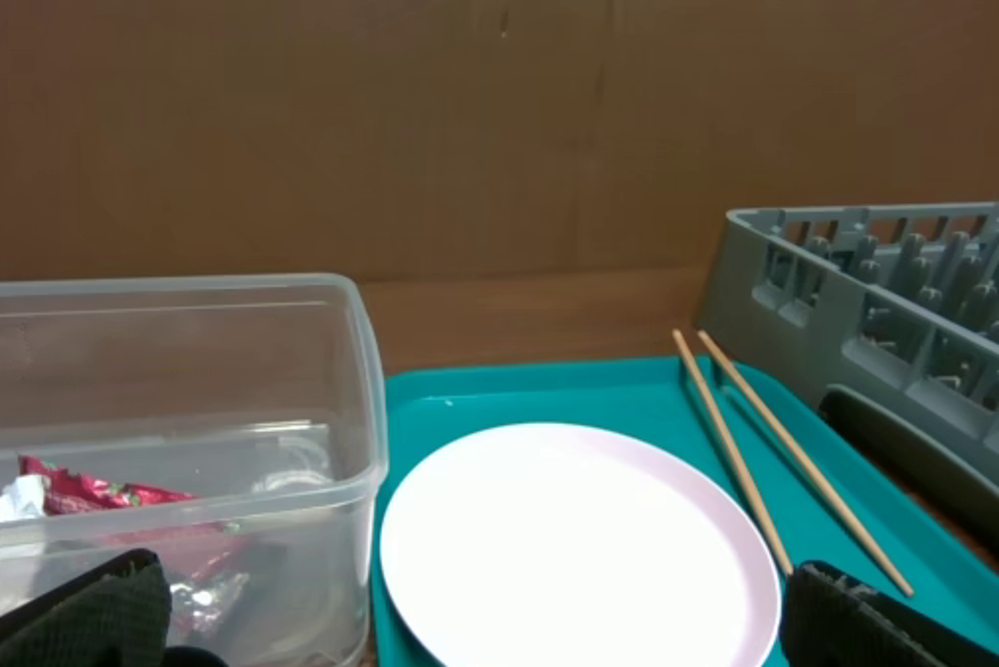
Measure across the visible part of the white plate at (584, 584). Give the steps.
Actual span ≈ 18.5 cm
Edges: (382, 568), (772, 568)
Span in the image = 772 - 382 = 390 px
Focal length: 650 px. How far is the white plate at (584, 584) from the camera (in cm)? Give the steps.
Distance = focal length * actual span / span in the image = 650 * 18.5 / 390 = 30.8 cm
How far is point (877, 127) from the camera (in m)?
0.692
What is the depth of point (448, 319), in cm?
55.9
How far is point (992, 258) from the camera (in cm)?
60.5
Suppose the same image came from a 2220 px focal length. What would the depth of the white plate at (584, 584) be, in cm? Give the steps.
Distance = focal length * actual span / span in the image = 2220 * 18.5 / 390 = 105.3 cm
